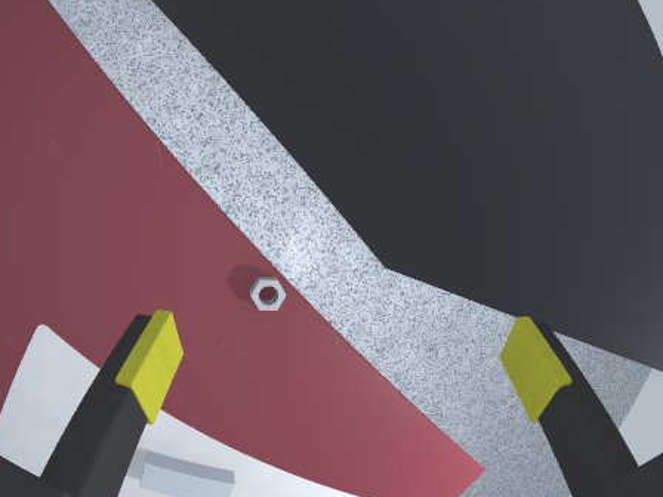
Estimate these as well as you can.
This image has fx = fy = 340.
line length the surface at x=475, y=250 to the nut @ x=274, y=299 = 45.7 centimetres
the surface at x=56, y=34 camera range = 18.9 centimetres
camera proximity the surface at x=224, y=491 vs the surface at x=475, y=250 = the surface at x=224, y=491
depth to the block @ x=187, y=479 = 25.6 centimetres
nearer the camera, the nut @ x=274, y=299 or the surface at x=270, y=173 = the nut @ x=274, y=299
